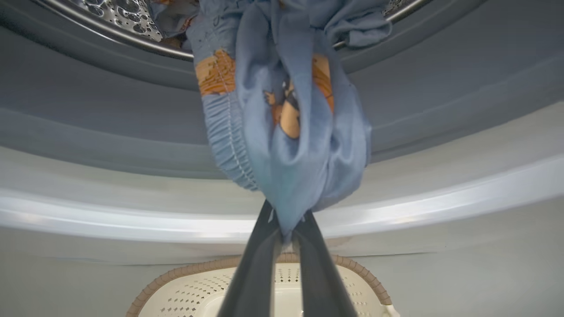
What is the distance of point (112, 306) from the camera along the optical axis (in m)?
0.295

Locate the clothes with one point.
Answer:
(286, 167)
